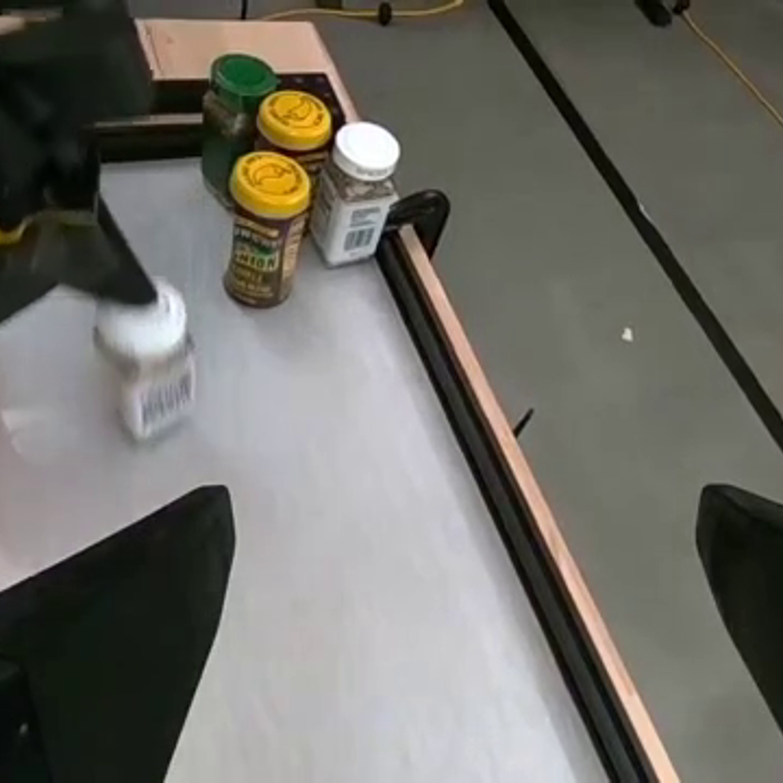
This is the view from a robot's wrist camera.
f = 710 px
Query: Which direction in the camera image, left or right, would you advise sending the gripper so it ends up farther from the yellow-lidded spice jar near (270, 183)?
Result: Right.
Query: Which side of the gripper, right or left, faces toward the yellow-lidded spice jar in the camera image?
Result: Left.
